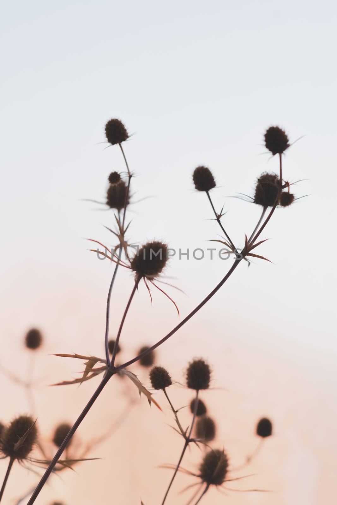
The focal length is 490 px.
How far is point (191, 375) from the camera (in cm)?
24.6
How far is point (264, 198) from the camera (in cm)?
21.2
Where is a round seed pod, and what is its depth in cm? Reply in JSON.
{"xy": [150, 259], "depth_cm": 18.8}
